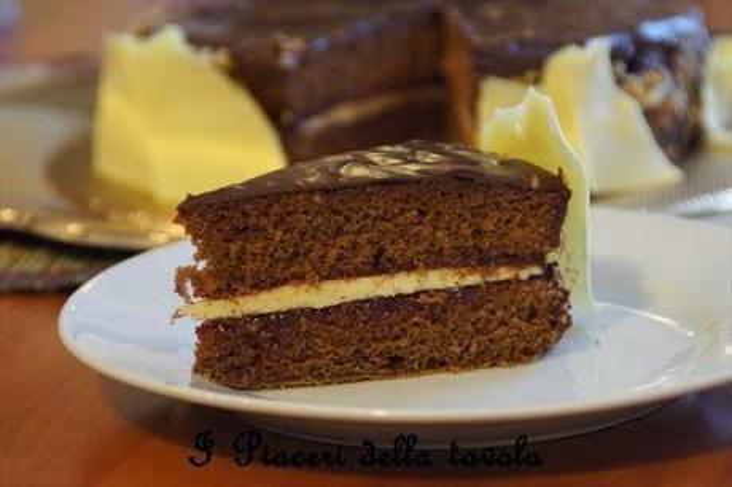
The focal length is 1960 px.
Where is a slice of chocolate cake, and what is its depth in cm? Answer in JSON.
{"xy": [374, 266], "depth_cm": 53.7}
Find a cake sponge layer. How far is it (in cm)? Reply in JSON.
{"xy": [366, 233], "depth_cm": 53.3}
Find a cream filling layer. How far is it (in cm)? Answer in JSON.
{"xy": [352, 292], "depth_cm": 53.7}
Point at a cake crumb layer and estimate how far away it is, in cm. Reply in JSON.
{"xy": [385, 335], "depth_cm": 53.6}
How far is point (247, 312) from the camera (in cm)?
53.4
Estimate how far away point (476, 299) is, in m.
0.540
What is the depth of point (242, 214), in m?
0.529
